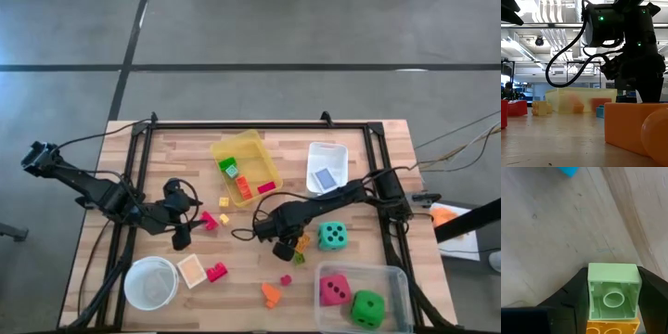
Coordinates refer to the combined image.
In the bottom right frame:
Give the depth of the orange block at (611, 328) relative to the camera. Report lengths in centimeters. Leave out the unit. 10.2
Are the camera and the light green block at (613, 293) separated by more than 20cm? no
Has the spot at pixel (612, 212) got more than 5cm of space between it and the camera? yes
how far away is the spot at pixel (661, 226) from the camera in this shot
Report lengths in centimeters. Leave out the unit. 9.6
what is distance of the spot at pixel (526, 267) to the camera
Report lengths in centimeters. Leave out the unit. 10.7
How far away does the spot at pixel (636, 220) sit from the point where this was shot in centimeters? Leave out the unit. 9.4
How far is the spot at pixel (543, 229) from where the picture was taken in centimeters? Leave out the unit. 9.5
